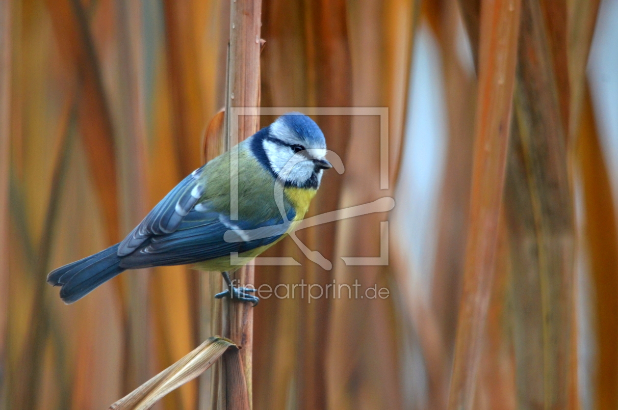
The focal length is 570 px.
The estimate for the length of the bird at <215, 214> is 4.2 inches.
Along the camera's viewing axis, the bird at <215, 214> is 8.1 inches out.
The bird at <215, 214> is roughly 2.0 inches across.
